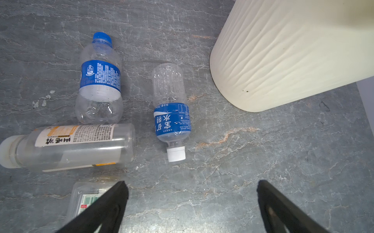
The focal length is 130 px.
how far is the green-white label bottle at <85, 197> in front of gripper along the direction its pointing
4.0 cm in the pointing direction.
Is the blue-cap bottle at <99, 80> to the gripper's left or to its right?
left
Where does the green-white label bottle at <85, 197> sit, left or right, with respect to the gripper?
Easy: left.
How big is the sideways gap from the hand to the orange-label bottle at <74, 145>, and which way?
14.8 cm left, approximately.
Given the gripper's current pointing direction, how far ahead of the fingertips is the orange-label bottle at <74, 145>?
Looks like 7.6 cm.
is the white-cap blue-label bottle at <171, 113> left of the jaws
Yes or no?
Yes
